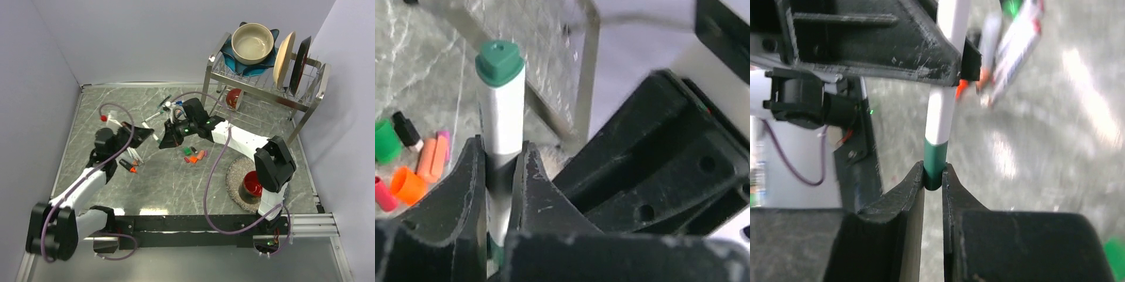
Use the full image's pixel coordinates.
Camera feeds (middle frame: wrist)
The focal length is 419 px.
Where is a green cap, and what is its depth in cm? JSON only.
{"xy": [499, 63], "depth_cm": 10.0}
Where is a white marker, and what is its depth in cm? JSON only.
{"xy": [502, 125], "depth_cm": 11.4}
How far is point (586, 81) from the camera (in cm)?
74.6
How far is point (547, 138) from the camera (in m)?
0.678
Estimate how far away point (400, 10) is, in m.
0.404
